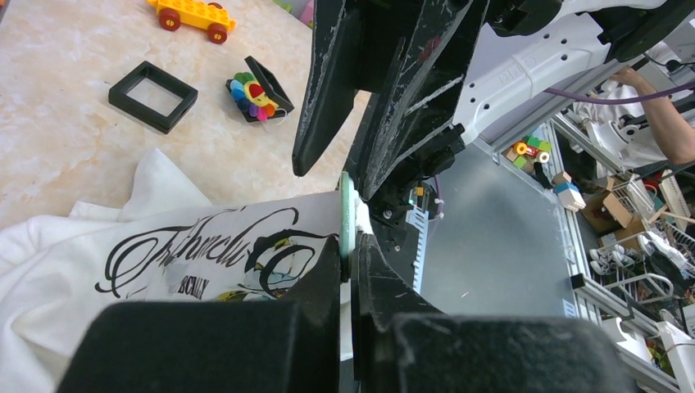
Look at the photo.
Seen from the camera, of the flower-shaped multicoloured brooch seen at x=252, y=88 and the pale green round disc seen at x=347, y=205 the further one is the flower-shaped multicoloured brooch.
Looking through the camera, the point at x=28, y=106 is about 35 centimeters away.
Seen from the camera, the point at x=165, y=147 lies at a depth of 40 centimeters.
Of the point at x=290, y=56 and the point at x=138, y=295, nearest the camera position is the point at x=138, y=295.
Relative to the point at x=326, y=161, the point at x=358, y=114 is further back by 10 centimeters.
The segment joining the point at x=290, y=56 and the point at x=138, y=295 has a length of 47 centimeters.
The point at x=198, y=115 appears at a camera distance of 45 centimeters.
